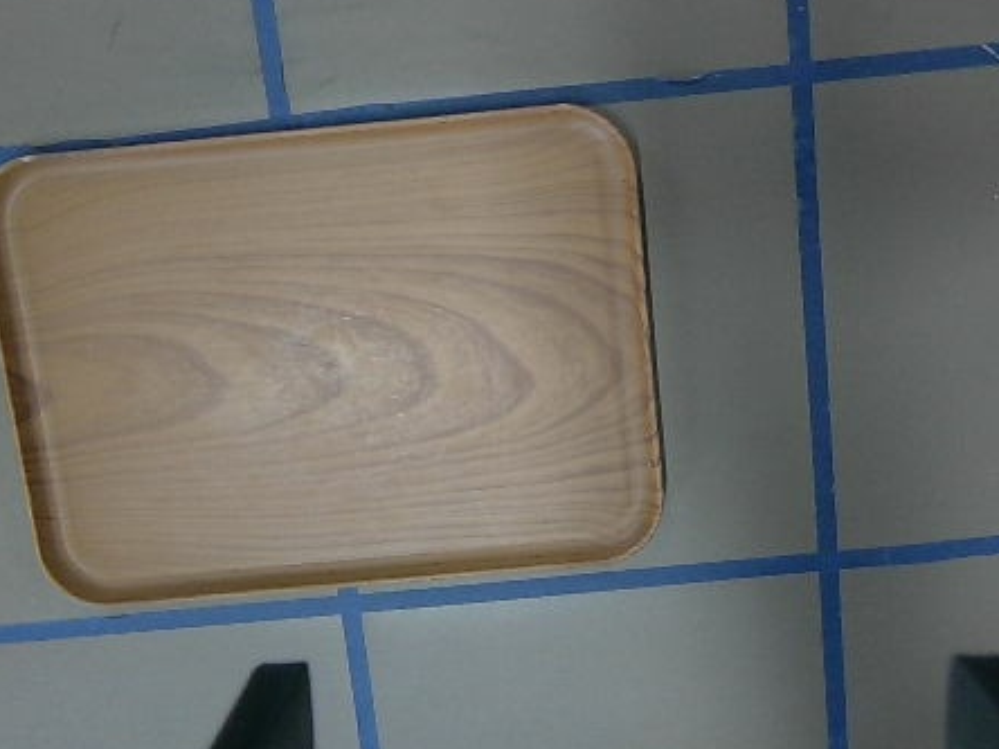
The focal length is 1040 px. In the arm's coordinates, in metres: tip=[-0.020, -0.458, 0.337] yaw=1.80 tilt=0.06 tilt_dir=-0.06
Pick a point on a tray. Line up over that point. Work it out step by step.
Tray: at (338, 354)
Spot straight below the gripper: (580, 311)
Gap right in the picture ≈ -0.118 m
Gap up in the picture ≈ -0.020 m
Picture right, in the arm's axes = (cos(yaw), sin(yaw)) = (cos(1.80), sin(1.80)) = (-0.227, 0.974)
Picture up, in the arm's axes = (-sin(yaw), cos(yaw)) = (-0.974, -0.227)
Move = gap right · picture right + gap up · picture up = -0.118 · (-0.227, 0.974) + (-0.020) · (-0.974, -0.227) = (0.046, -0.110) m
Target = tip + move = (-0.020, -0.458) + (0.046, -0.110) = (0.026, -0.568) m
Length of the move = √(0.046² + (-0.110)²) = 0.119 m
Lined up already (within 0.02 m)? 0.119 ≥ 0.02, so no
